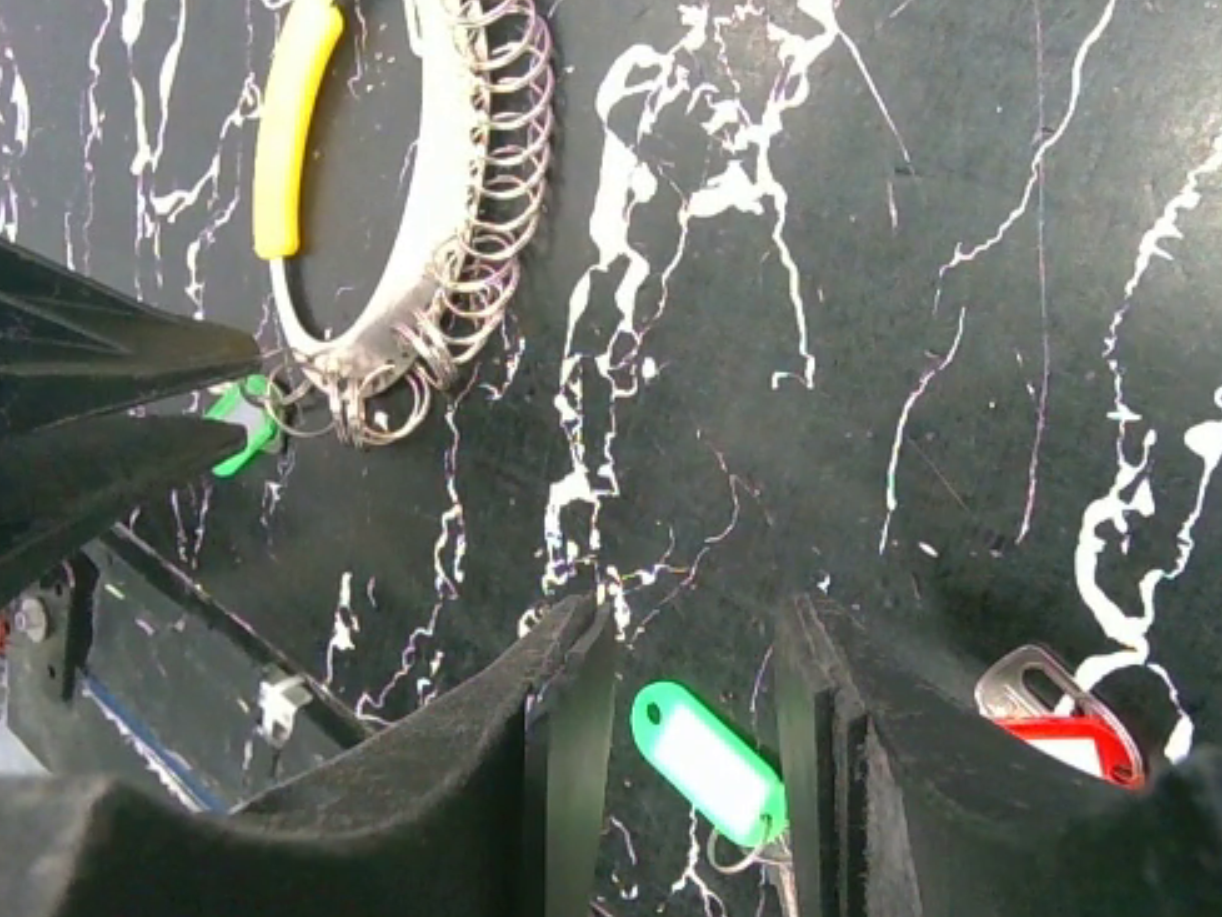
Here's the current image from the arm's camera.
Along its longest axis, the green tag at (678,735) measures 4.8 cm.
